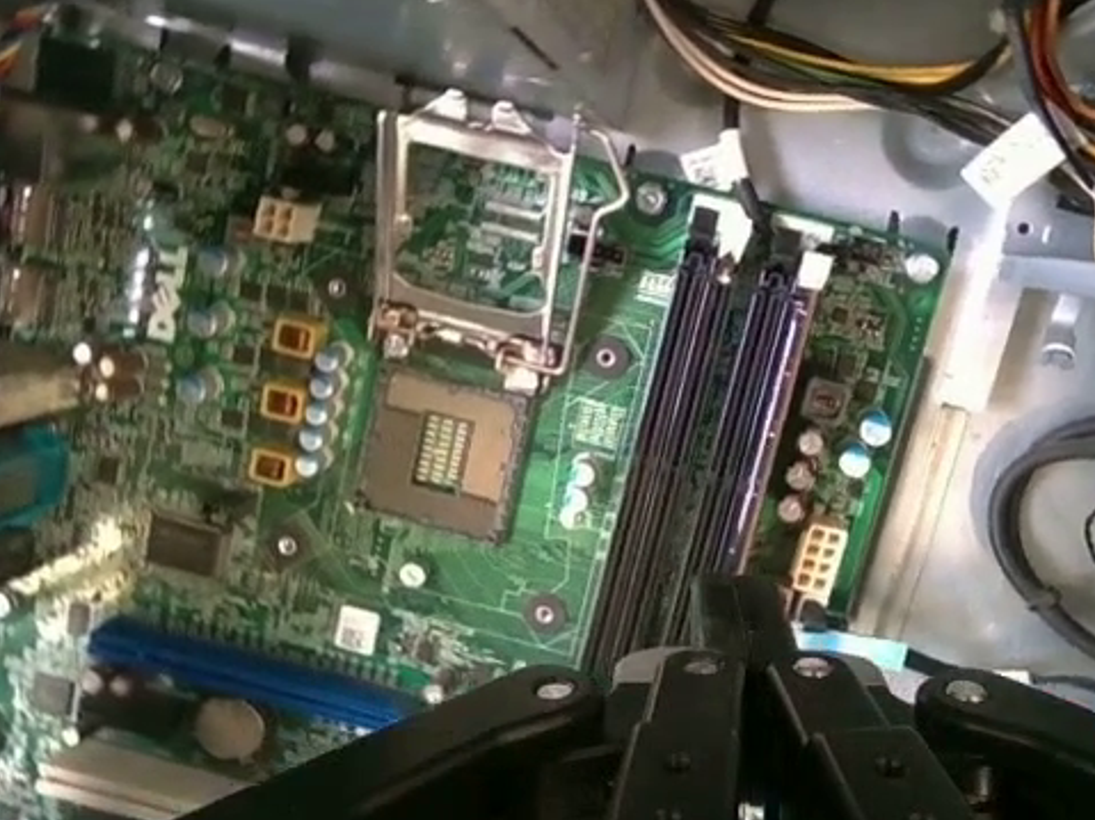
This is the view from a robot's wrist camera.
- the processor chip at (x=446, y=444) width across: 4.1 cm
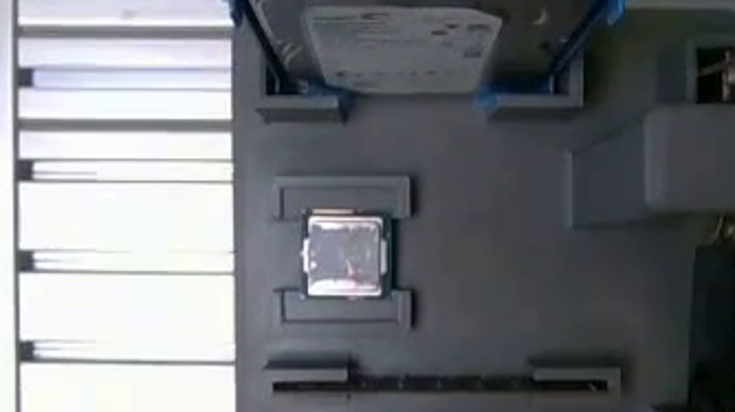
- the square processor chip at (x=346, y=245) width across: 3.5 cm
